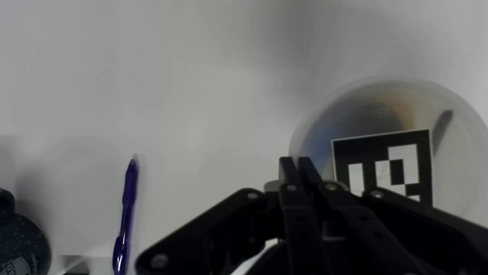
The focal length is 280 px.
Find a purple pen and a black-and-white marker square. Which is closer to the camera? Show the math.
Purple pen: at (122, 241), depth ≈ 28.5 cm
Black-and-white marker square: at (382, 160), depth ≈ 18.8 cm
Compare the depths: 18.8 < 28.5
Closer to the camera: black-and-white marker square
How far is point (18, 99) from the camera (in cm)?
28.6
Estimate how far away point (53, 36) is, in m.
0.270
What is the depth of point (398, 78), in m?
0.232
